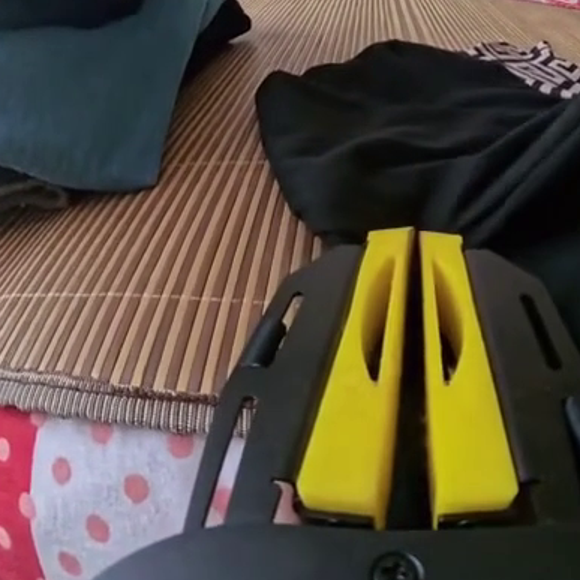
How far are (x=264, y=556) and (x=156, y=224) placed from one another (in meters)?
0.21

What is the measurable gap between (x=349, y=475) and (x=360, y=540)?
1.5cm

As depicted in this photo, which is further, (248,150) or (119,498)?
(248,150)

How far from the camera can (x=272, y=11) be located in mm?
604

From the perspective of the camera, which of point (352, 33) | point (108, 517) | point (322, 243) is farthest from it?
point (352, 33)

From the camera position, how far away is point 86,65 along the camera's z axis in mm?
264

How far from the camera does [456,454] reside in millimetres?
66

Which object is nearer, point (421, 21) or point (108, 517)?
point (108, 517)

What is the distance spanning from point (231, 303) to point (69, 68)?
0.21 meters

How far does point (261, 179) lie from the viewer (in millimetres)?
258

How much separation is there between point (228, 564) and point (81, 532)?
0.406 ft

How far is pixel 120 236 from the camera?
234mm

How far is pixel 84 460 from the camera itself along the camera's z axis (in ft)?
0.50

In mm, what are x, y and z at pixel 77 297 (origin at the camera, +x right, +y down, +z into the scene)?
(-107, 6, 205)

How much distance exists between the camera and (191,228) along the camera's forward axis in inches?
9.10

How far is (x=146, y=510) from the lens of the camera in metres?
0.14

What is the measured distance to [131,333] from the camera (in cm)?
18.5

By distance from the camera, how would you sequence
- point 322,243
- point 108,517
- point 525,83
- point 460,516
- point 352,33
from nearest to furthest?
1. point 460,516
2. point 108,517
3. point 322,243
4. point 525,83
5. point 352,33

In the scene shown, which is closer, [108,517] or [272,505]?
[272,505]

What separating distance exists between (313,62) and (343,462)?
43.0 centimetres

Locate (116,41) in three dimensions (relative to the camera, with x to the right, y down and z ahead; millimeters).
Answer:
(-143, -179, 283)

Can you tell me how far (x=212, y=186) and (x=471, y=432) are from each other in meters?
0.22

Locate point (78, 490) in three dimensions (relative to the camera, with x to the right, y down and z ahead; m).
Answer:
(-0.084, 0.076, 0.148)
